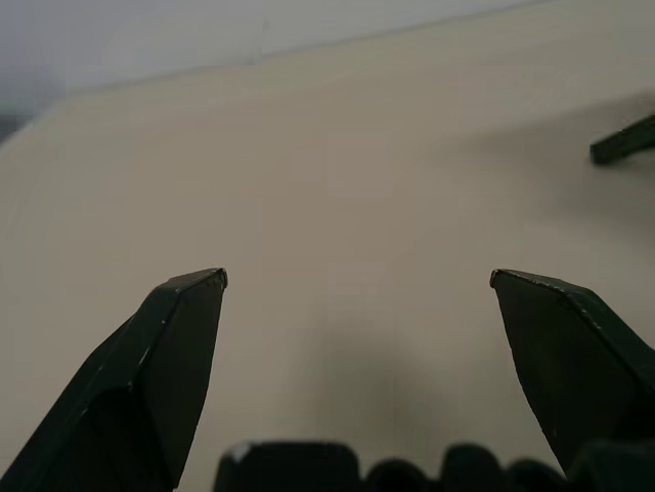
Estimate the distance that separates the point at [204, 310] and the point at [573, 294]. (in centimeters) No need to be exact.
The distance is about 7 cm.
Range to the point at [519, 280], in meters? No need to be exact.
The point at [519, 280] sits about 0.09 m away.
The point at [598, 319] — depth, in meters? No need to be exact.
About 0.07 m.
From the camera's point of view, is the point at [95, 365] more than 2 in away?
yes
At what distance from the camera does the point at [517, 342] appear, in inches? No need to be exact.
Approximately 4 in.
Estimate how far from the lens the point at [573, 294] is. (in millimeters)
Approximately 74 mm.
